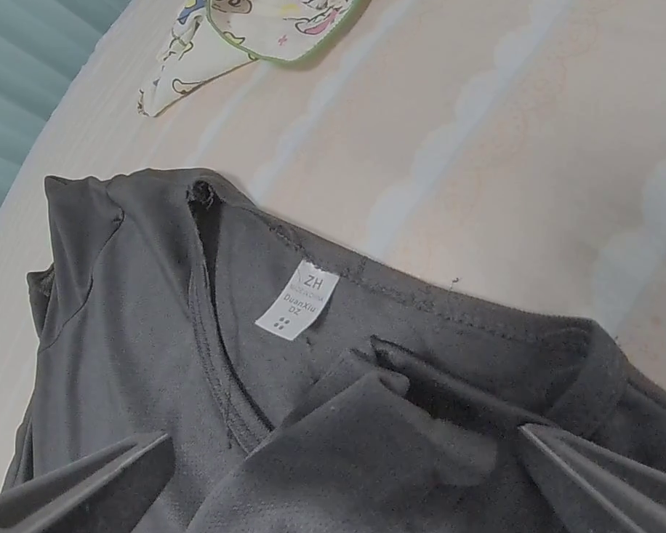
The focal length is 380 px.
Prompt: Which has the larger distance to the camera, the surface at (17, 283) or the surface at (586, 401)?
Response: The surface at (17, 283).

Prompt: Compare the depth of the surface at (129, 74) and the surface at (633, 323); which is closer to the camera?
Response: The surface at (633, 323).

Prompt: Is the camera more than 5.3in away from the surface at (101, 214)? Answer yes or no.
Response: Yes.

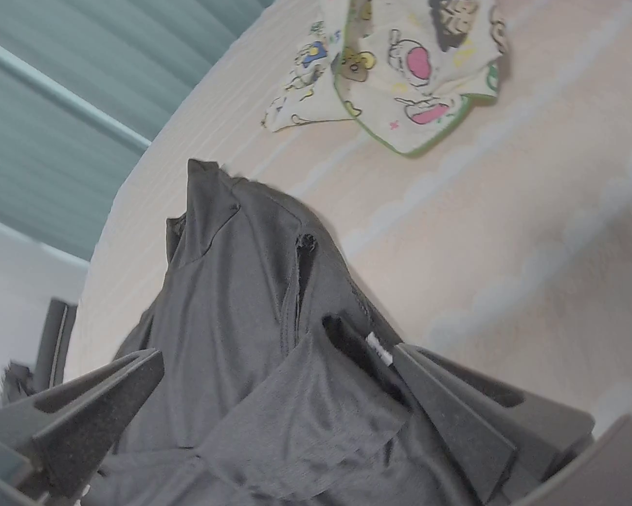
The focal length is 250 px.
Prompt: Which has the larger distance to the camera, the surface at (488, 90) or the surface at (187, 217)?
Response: The surface at (187, 217).

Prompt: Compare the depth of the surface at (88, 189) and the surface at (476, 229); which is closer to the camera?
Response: The surface at (476, 229).

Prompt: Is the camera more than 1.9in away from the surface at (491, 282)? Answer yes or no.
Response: Yes.

